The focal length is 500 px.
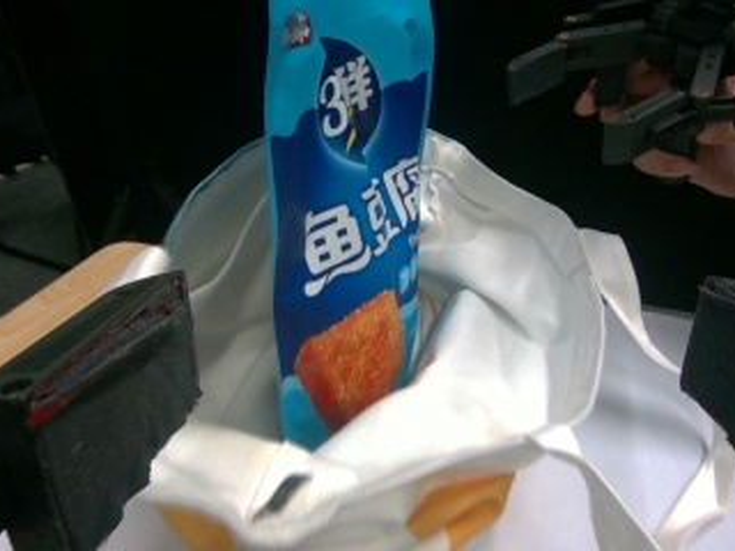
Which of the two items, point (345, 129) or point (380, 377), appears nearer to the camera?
point (345, 129)

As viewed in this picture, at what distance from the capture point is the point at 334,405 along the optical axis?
0.275 m

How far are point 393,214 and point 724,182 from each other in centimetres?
23.0

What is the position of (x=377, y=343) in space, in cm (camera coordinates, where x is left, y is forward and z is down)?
(-0.6, 28.1, 3.8)

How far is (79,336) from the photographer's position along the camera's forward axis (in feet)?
0.215

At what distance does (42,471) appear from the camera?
0.187 ft

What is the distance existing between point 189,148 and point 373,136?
133.3 cm

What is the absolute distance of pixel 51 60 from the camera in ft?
3.847

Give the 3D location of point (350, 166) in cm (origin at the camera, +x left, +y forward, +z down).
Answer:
(0.8, 24.4, -5.3)

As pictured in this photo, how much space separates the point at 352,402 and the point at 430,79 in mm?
196

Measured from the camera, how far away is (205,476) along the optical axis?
0.672ft

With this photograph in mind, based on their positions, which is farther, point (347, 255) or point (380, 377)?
point (380, 377)

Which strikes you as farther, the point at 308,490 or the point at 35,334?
the point at 35,334

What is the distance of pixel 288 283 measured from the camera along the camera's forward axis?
0.728 feet

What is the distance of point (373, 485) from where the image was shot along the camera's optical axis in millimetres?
201

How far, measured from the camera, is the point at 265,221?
28.5 centimetres

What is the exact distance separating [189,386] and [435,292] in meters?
0.299

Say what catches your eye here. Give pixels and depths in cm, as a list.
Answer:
- bag (504,345): 31.8 cm
